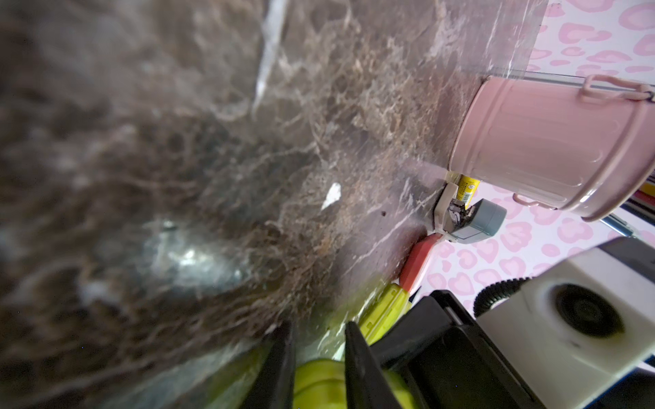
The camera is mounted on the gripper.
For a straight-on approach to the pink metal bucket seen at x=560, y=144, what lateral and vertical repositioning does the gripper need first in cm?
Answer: right: 18.1 cm / up: 4.8 cm
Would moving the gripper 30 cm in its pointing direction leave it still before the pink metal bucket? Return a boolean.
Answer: false
